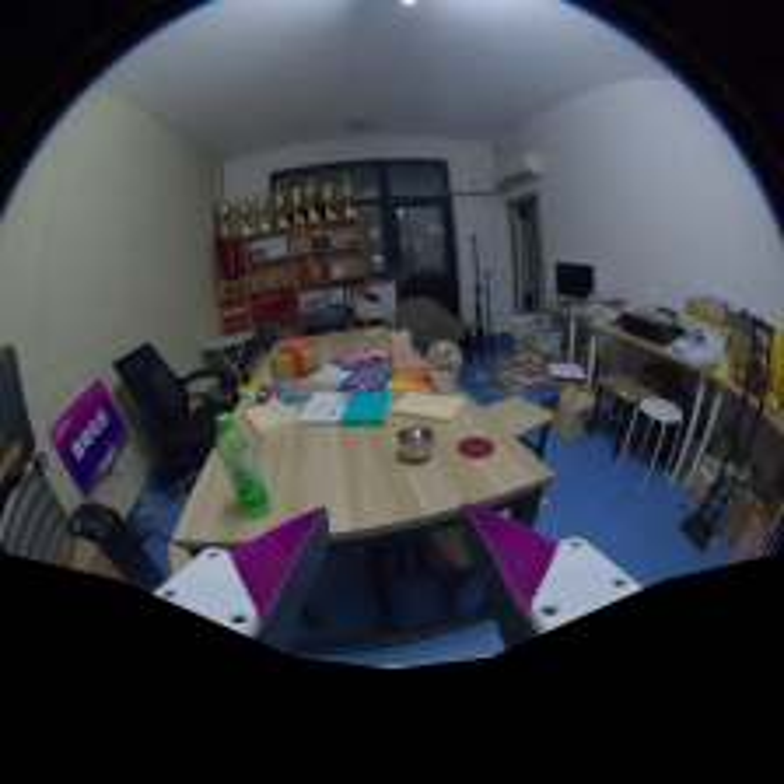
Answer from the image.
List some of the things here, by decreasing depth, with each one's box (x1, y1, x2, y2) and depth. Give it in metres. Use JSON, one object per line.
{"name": "wooden bookshelf", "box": [214, 217, 368, 336], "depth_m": 3.198}
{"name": "gold trophy", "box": [214, 200, 234, 238], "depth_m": 2.739}
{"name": "black office chair", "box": [301, 304, 350, 336], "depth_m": 2.642}
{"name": "black office chair", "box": [116, 343, 238, 486], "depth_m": 1.351}
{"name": "gift box", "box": [273, 336, 322, 382], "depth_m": 1.177}
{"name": "potted flower", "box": [427, 340, 462, 396], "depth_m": 0.954}
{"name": "teal book", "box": [340, 392, 388, 427], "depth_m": 0.894}
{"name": "red round coaster", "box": [458, 438, 494, 458], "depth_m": 0.706}
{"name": "metal bowl", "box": [399, 424, 434, 462], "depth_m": 0.641}
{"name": "green plastic bottle", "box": [217, 413, 273, 518], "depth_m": 0.452}

